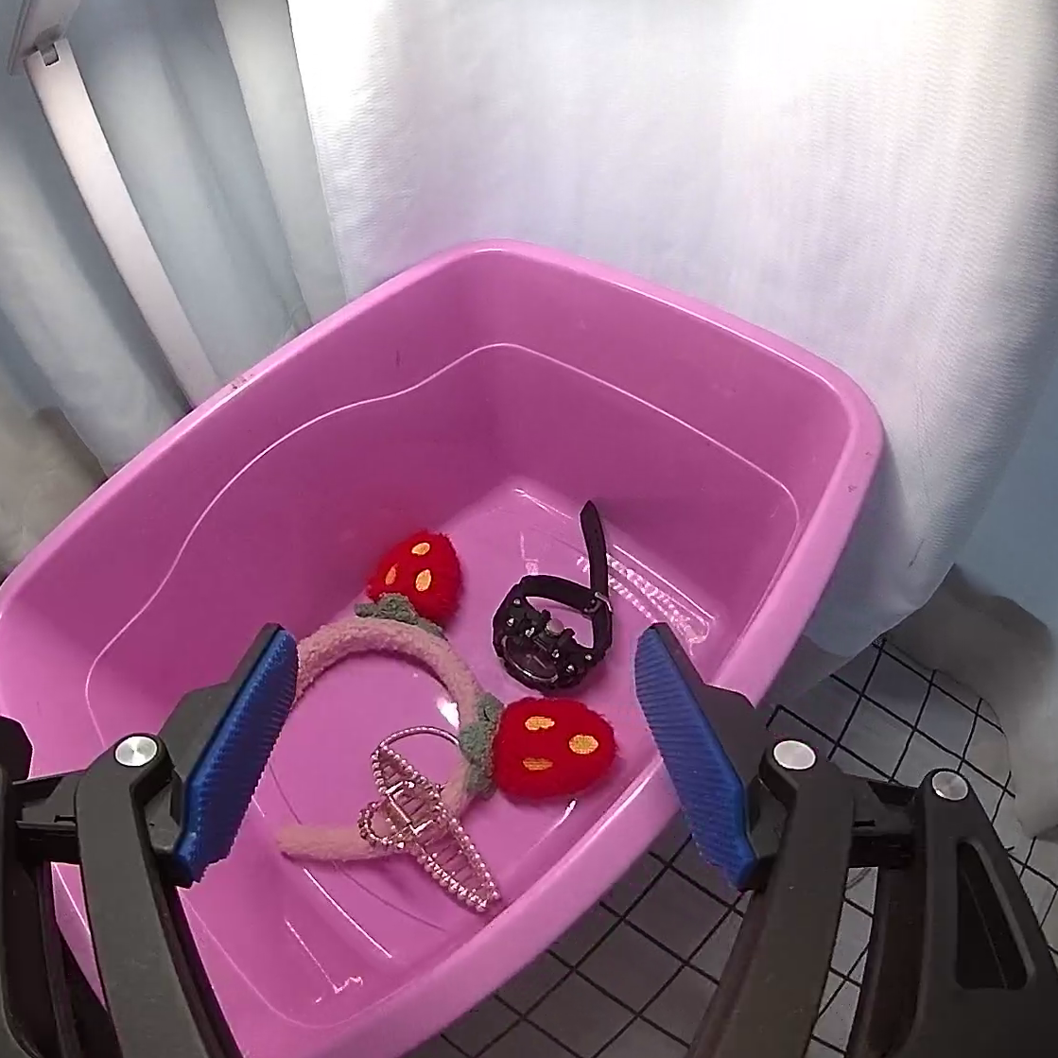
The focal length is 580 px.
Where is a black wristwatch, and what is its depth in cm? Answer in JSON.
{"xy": [549, 640], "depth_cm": 29.8}
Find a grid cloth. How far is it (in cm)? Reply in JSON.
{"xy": [890, 754], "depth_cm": 26.2}
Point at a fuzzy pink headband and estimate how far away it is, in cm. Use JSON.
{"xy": [370, 640], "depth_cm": 34.5}
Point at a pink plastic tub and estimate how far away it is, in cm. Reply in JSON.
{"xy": [275, 404], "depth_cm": 27.6}
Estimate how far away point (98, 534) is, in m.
0.232
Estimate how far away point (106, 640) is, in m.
0.253
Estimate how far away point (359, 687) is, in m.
0.349
